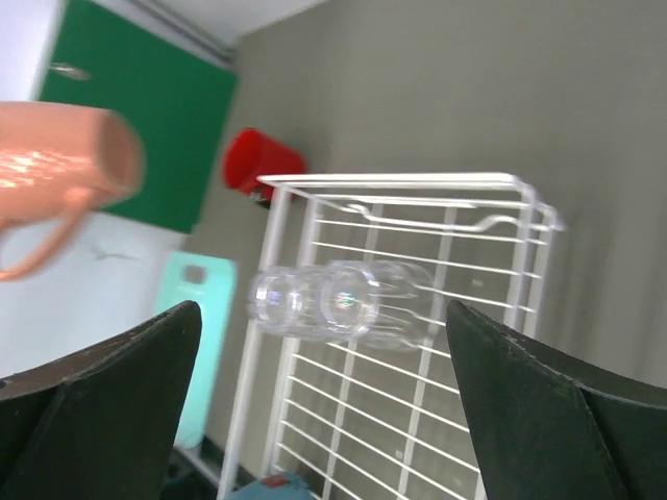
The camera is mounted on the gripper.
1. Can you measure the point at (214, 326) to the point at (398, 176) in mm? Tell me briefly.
Around 463 mm.
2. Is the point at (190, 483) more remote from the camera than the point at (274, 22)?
no
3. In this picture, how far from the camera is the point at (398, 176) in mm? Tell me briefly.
It's about 299 mm away.
